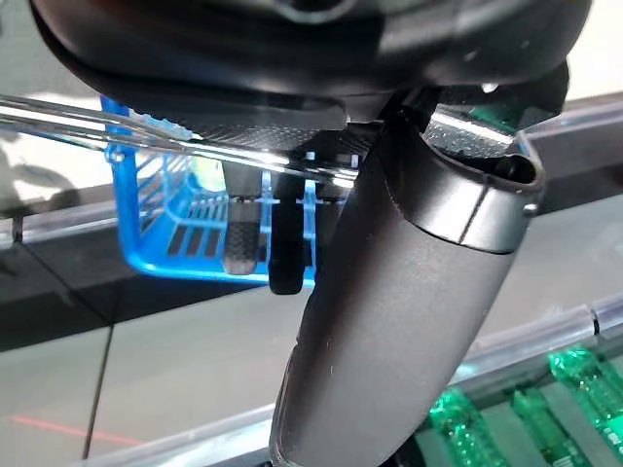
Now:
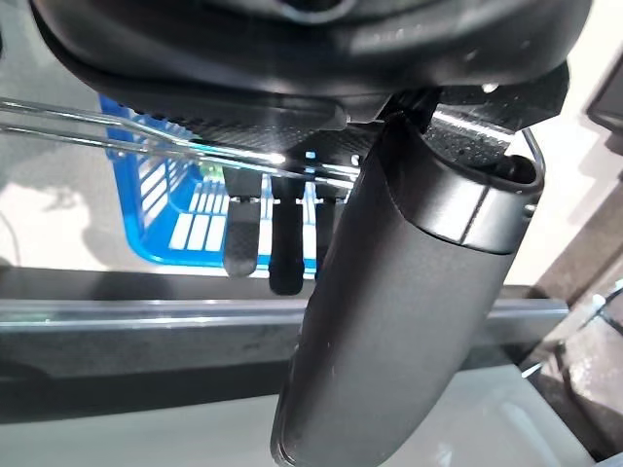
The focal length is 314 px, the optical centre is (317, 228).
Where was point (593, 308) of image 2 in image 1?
out of view
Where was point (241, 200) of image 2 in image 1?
moved
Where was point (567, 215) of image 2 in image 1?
out of view
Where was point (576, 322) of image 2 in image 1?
out of view
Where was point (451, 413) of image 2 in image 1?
[553, 241]
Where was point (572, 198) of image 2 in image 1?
out of view
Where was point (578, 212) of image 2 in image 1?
out of view
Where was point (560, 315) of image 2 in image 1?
out of view
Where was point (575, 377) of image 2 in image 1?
out of view
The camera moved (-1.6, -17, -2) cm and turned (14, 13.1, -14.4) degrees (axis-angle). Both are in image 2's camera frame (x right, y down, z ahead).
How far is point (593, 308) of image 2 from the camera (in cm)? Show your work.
Same point in image 1: out of view, so can't triangulate
Depth ≈ 113.5 cm
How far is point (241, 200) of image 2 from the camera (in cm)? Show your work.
Same point in image 1: it moved, so can't triangulate
Depth ≈ 15.9 cm
